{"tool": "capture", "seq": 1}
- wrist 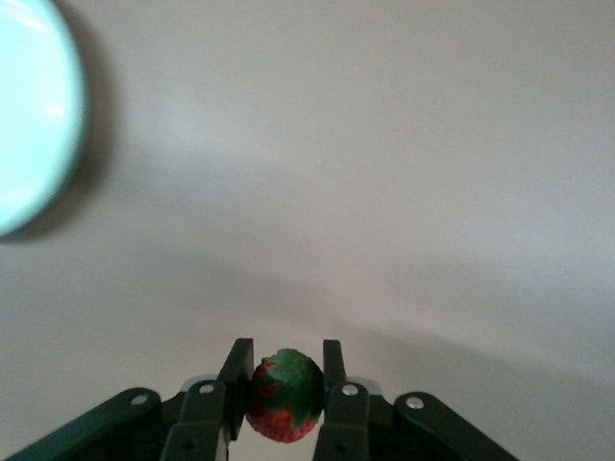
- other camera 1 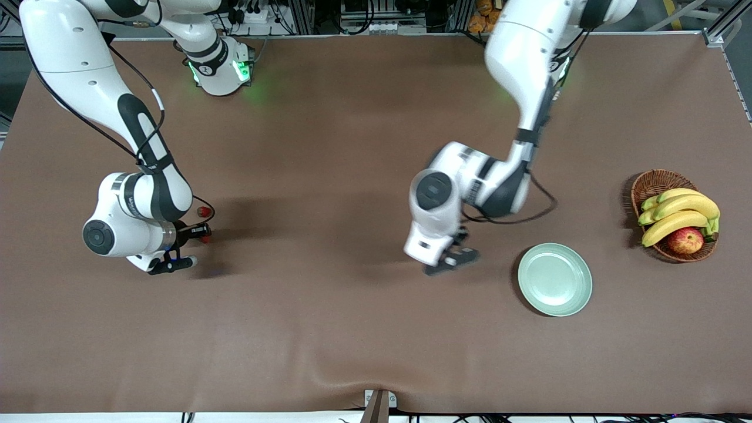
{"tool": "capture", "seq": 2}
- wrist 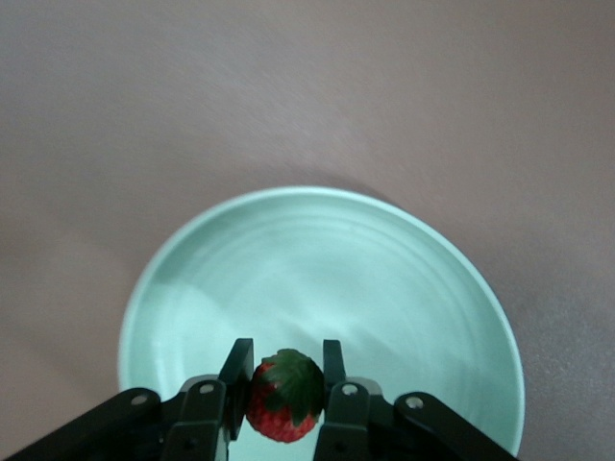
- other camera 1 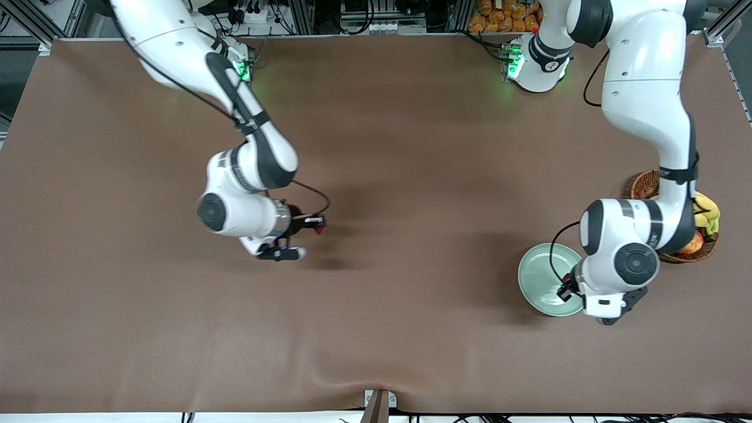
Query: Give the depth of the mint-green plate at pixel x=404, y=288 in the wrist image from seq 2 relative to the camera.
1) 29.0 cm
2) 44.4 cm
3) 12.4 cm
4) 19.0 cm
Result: 4
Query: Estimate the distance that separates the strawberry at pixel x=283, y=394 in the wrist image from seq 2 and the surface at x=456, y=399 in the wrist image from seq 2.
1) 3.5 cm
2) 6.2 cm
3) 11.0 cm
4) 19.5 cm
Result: 3
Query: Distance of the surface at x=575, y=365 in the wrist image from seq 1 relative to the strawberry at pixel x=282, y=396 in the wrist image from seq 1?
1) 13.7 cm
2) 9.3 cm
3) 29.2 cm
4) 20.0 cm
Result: 4
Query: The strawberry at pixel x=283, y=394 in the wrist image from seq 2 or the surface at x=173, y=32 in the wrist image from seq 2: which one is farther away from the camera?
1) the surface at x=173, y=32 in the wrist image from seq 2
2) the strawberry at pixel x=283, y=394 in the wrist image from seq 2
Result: 1
